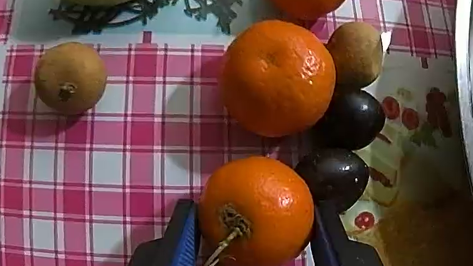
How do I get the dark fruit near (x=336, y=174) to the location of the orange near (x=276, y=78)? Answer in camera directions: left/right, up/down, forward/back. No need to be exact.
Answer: Left 21 mm, then up 32 mm, then back 6 mm
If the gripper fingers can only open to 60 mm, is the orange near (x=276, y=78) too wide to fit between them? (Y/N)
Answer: N
